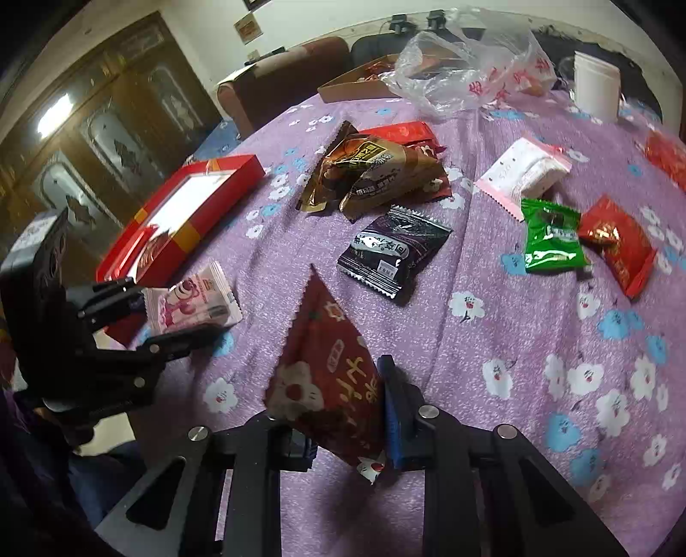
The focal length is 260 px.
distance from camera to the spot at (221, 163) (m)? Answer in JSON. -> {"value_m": 0.313}
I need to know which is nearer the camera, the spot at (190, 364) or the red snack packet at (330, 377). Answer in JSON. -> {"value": "red snack packet at (330, 377)"}
